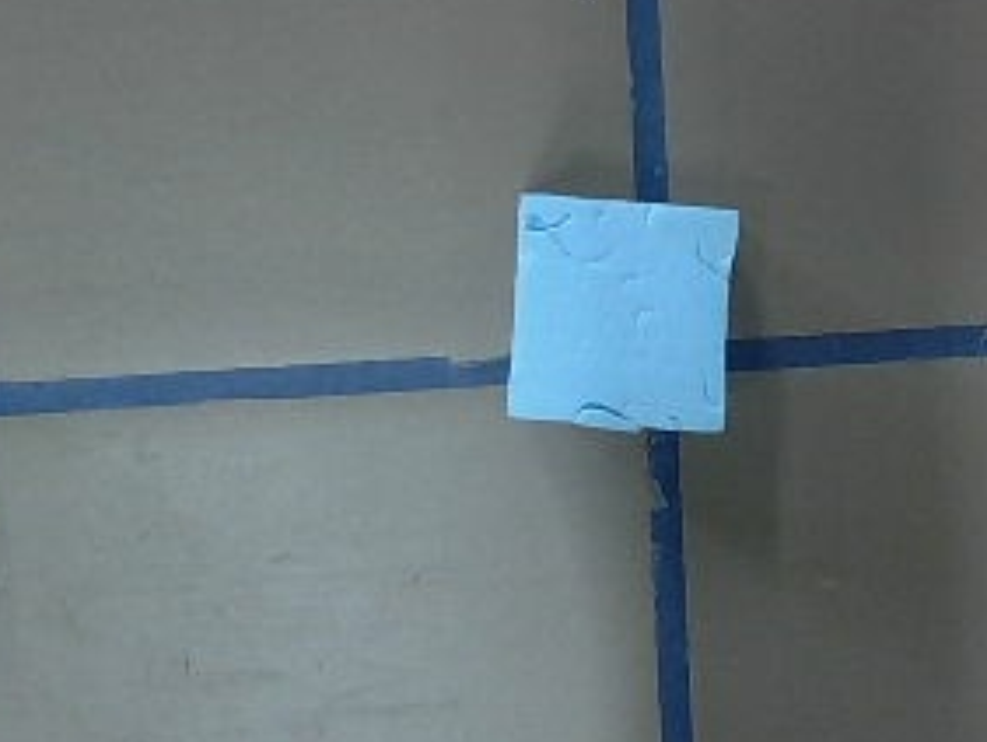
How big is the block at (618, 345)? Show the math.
Physical size ~ 6.0 cm
Edges: (612, 429), (629, 206)
Size in pixels = sqrt((629 - 612)**2 + (429 - 206)**2) = 224 px
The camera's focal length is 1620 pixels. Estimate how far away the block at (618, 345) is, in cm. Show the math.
Distance from the camera = focal length * physical size / size in pixels = 1620 * 6.0 / 224 = 43.4 cm
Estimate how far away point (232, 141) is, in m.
0.49
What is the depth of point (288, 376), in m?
0.49
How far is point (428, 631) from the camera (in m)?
0.51
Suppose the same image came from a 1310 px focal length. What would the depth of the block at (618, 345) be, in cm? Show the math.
Distance from the camera = focal length * physical size / size in pixels = 1310 * 6.0 / 224 = 35.1 cm
